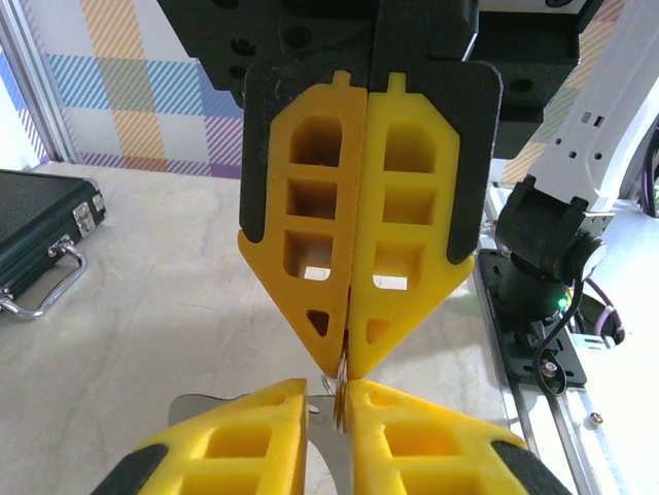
Input: Estimate how far from the lens point <335, 100> is.
[1] 153mm
[2] 80mm
[3] 293mm
Output: 2
Input: Estimate how far from the lens point <220, 444> is.
[1] 135mm
[2] 72mm
Output: 2
Input: Estimate how far from the lens point <438, 440> is.
[1] 72mm
[2] 117mm
Output: 1
Input: Estimate how far from the lens point <539, 395> is.
[1] 364mm
[2] 197mm
[3] 671mm
Output: 1
Input: Estimate how far from the lens point <527, 317> is.
[1] 415mm
[2] 282mm
Output: 1
